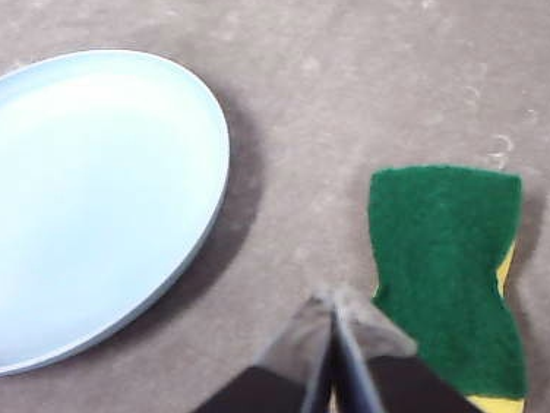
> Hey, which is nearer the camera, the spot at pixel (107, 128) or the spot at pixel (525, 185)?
That's the spot at pixel (525, 185).
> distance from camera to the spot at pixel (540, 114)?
Approximately 33 centimeters.
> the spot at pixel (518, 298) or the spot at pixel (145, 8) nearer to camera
The spot at pixel (518, 298), by the look of it.
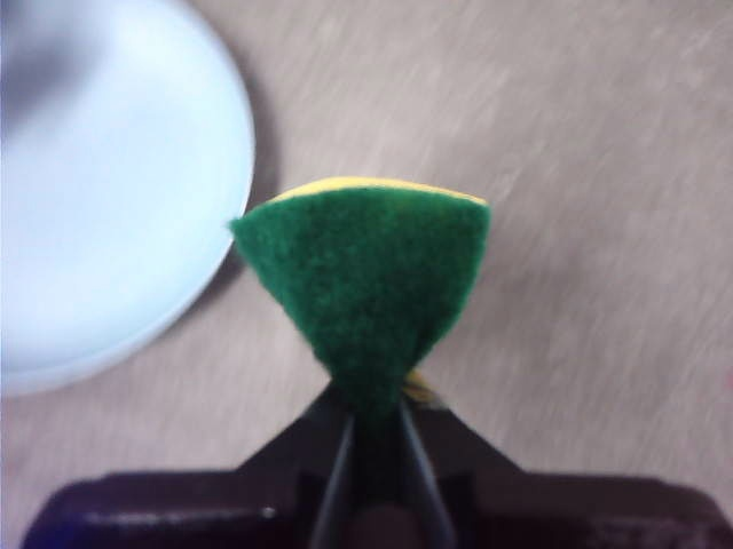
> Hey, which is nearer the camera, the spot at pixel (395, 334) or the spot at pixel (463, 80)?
That's the spot at pixel (395, 334).
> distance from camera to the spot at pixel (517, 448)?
Approximately 25 centimeters.
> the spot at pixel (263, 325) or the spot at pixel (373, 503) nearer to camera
The spot at pixel (373, 503), by the look of it.
